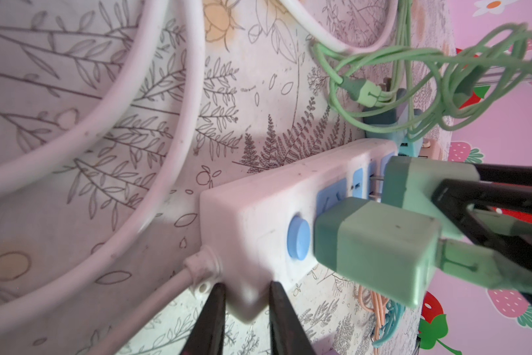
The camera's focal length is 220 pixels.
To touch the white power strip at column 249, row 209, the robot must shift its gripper 0 mm left, 38 mm up and 3 mm forward.
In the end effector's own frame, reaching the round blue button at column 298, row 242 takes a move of 21 mm right, 16 mm up and 10 mm forward.
